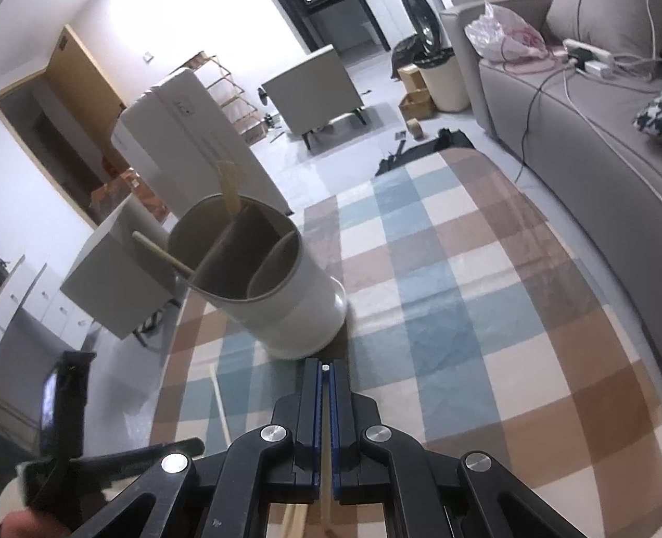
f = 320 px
1. Locate a white utensil holder and estimate the distance from the camera (meters).
(x=287, y=289), 0.273 metres
2. Distance of pixel (x=402, y=127) from the lens?
1.410 metres.
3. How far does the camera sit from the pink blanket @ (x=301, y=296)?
The camera can't see the pink blanket from here.
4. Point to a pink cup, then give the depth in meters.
This photo doesn't show any pink cup.
5. How far off is the wooden utensil @ (x=229, y=187) from whoever took this picture?
Close to 0.305 metres.
